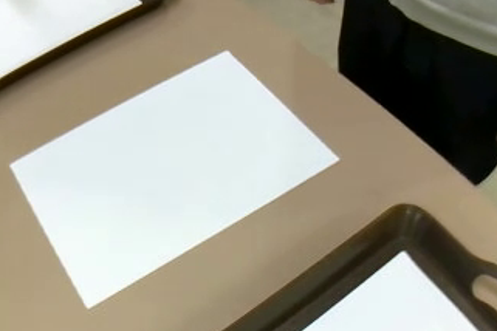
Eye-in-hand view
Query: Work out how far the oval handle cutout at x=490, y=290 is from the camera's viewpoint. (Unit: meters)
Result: about 0.457 m
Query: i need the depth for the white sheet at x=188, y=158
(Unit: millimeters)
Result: about 581 mm
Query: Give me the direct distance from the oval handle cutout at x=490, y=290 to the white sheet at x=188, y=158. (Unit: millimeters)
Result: about 329 mm
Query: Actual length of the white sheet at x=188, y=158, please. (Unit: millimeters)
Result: about 290 mm
